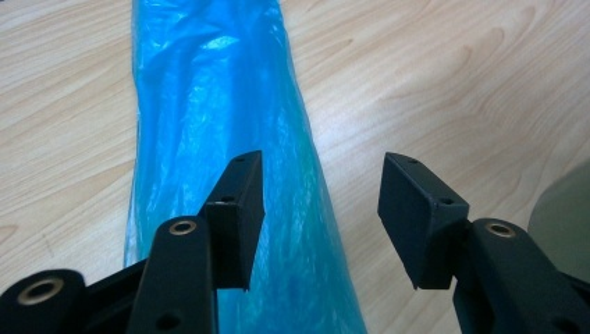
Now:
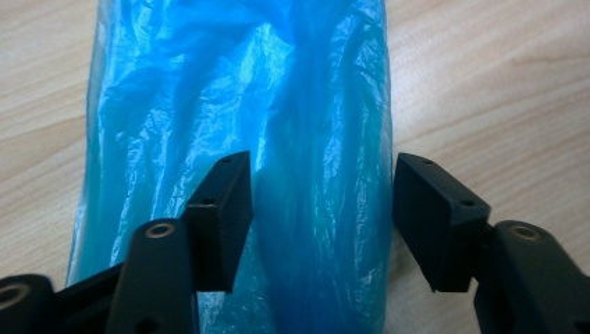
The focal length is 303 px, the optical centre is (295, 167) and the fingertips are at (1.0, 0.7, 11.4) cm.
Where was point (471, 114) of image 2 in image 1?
[359, 132]
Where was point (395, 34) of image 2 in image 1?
[307, 93]
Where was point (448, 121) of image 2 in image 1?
[346, 138]
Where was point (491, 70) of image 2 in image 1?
[368, 105]
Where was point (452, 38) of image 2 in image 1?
[343, 91]
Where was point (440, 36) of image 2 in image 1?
[335, 91]
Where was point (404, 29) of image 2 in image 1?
[312, 91]
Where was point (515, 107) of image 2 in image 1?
[384, 125]
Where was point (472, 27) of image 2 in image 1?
[354, 83]
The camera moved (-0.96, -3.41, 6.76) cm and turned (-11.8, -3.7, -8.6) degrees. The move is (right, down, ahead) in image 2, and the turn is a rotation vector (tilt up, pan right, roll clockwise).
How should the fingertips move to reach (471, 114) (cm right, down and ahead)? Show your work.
In image 1: (359, 132)
Lens distortion: small
Corrected for the turn = (359, 132) rotated by (11.8, 3.7, 8.6) degrees = (393, 78)
Shift in x = 393 - 471 = -78 px
Pixels from centre = 393 - 295 = 98 px
Depth = (focal length * move right - pixels from centre * move ahead) / shift = (303 * (-0.96) - 98 * 6.76) / (-78) = (-290.88 - 662.48) / (-78) = -953.36 / (-78) = 12.2 cm
Right of the camera = (x - centre x) * depth / focal length = (471 - 295) * 12.2 / 303 = 7.1 cm
Down from the camera = (y - centre y) * depth / focal length = (114 - 167) * 12.2 / 303 = -2.1 cm
Offset = (right, down, depth) - fingertips = (7.1, -2.1, 12.2) - (1.0, 0.7, 11.4) = (6.1, -2.8, 0.8) cm
If I closed now, would that point be between the fingertips? no
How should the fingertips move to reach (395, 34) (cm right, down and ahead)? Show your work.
In image 1: (307, 93)
Lens distortion: small
Corrected for the turn = (307, 93) rotated by (11.8, 3.7, 8.6) degrees = (345, 26)
Shift in x = 345 - 395 = -50 px
Pixels from centre = 345 - 295 = 50 px
Depth = (focal length * move right - pixels from centre * move ahead) / shift = (303 * (-0.96) - 50 * 6.76) / (-50) = (-290.88 - 338) / (-50) = -628.88 / (-50) = 12.6 cm
Right of the camera = (x - centre x) * depth / focal length = (395 - 295) * 12.6 / 303 = 4.2 cm
Down from the camera = (y - centre y) * depth / focal length = (34 - 167) * 12.6 / 303 = -5.5 cm
Offset = (right, down, depth) - fingertips = (4.2, -5.5, 12.6) - (1.0, 0.7, 11.4) = (3.2, -6.2, 1.2) cm
If I closed now, would that point be between the fingertips? no
